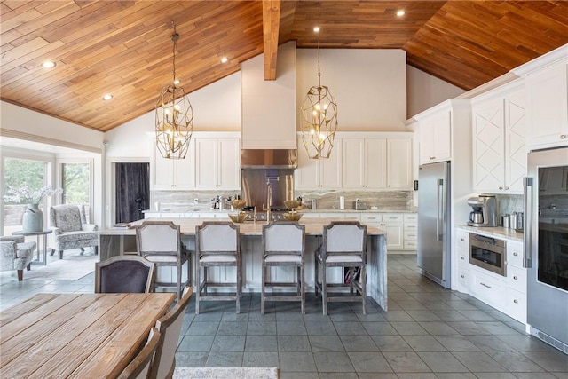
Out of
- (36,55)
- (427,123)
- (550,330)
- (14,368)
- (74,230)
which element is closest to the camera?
(14,368)

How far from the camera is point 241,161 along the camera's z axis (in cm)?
621

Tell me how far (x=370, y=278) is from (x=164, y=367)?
3075 millimetres

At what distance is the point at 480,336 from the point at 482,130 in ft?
8.66

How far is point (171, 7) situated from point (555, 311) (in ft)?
16.7

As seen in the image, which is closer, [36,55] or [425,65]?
[36,55]

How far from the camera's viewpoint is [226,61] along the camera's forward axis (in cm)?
599

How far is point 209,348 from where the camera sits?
2.68m

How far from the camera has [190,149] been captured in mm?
6410

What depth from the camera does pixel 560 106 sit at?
263cm

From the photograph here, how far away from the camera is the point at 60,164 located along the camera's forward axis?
682 cm

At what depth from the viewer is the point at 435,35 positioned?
5496mm

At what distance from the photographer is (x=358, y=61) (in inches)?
264

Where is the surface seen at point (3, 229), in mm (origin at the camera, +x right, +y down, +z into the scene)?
(-5177, 736, 5488)

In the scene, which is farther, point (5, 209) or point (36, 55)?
point (5, 209)

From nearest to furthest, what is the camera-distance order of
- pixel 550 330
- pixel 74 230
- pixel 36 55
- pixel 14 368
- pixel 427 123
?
pixel 14 368, pixel 550 330, pixel 36 55, pixel 427 123, pixel 74 230

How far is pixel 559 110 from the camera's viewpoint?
2.63 m

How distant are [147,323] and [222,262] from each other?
1.79 m

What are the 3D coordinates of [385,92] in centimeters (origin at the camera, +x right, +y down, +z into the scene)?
(229, -218, 672)

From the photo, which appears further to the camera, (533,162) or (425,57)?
(425,57)

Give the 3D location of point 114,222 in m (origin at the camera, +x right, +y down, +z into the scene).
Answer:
(-3.93, 0.76, 6.92)

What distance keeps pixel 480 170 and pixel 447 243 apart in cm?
111

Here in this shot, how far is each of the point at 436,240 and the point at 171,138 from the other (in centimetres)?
395
